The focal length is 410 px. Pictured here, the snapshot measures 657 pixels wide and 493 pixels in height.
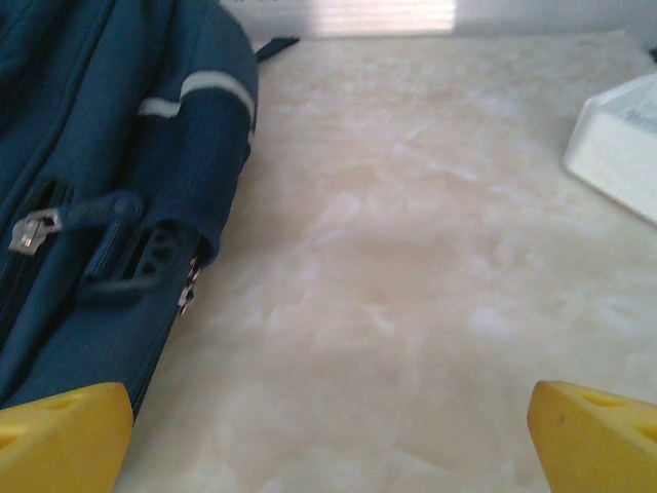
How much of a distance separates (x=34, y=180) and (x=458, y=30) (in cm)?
40.1

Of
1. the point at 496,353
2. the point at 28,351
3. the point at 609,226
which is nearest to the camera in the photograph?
the point at 28,351

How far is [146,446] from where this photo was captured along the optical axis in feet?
0.521

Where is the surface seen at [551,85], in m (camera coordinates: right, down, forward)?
(0.184, -0.137, 0.331)

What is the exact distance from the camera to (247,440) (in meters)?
0.159

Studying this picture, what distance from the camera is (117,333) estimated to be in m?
0.143

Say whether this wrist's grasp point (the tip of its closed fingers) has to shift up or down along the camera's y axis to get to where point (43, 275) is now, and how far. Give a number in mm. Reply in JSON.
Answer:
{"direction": "up", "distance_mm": 26}

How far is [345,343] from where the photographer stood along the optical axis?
0.185m

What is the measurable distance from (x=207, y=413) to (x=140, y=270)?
0.215ft

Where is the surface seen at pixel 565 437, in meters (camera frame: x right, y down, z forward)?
(0.048, 0.038, 0.081)

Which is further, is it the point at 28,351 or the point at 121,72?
the point at 121,72

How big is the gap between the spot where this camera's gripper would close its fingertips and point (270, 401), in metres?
0.084

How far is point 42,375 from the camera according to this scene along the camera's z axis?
0.134m

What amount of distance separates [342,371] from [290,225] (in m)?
0.095

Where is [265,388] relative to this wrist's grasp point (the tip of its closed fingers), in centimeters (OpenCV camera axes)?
(-2.8, 2.4, 7.9)

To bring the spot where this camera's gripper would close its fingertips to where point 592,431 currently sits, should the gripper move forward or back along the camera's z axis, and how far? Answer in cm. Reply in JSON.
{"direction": "back", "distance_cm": 2.0}

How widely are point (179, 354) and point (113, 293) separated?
0.052m

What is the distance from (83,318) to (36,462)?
9.1 cm

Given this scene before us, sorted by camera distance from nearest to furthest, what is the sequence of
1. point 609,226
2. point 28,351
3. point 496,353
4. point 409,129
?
point 28,351 < point 496,353 < point 609,226 < point 409,129

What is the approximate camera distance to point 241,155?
0.650 ft

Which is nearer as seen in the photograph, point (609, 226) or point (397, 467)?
point (397, 467)

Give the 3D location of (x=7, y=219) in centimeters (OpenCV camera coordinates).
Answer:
(-11.9, -1.2, 14.9)

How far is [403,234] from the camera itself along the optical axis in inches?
8.96

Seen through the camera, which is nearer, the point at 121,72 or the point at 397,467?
the point at 397,467

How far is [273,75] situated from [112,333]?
292mm

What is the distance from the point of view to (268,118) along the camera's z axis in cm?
31.5

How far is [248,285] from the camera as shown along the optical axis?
8.24 inches
